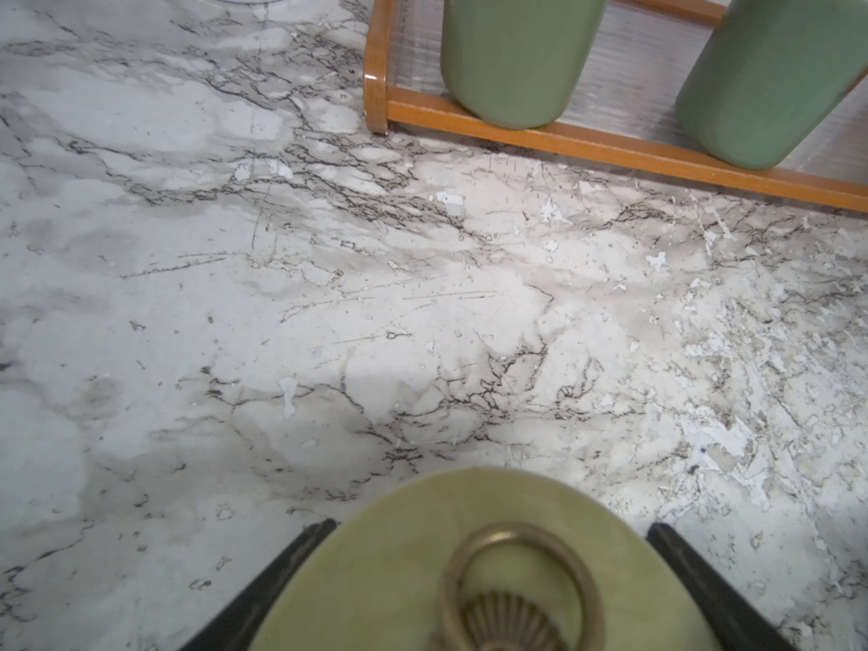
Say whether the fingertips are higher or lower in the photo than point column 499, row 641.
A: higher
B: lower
A
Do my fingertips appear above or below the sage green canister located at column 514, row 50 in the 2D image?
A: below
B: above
A
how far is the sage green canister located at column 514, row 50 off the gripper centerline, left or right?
0.6 inches to the right
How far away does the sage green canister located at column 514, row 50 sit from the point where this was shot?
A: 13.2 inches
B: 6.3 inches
B
